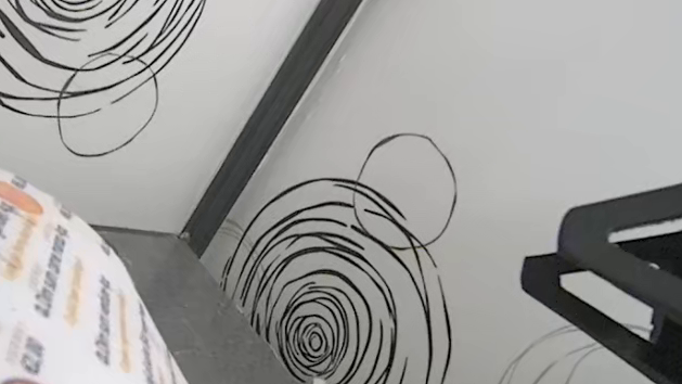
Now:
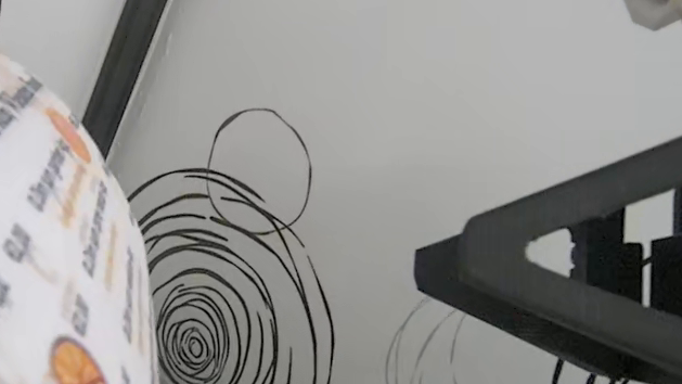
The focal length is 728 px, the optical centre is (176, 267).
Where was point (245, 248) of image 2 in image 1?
[379, 259]
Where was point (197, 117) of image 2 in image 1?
[356, 133]
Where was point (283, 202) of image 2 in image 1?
[423, 222]
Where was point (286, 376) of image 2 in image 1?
[398, 383]
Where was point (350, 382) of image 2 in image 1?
out of view
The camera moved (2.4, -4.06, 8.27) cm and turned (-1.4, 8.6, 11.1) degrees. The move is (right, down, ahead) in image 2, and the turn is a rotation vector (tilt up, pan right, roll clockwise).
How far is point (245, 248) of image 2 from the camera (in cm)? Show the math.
In image 1: (379, 259)
Lens distortion: small
Without the rotation = (379, 259) rotated by (1.4, -8.6, -11.1) degrees = (259, 214)
Disparity in y = 214 - 248 = -34 px
Pixels from centre = 214 - 267 = -53 px
Depth = (focal length · move down - pixels from centre · move ahead) / disparity = (728 · (-4.06) - (-53) · 8.27) / (-34) = (-2955.68 - (-438.31)) / (-34) = -2517.37 / (-34) = 74.0 cm
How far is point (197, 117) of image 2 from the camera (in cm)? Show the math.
In image 1: (356, 133)
Lens distortion: small, but non-square pixels can throw off triangulation
Depth by eye ≈ 75.7 cm
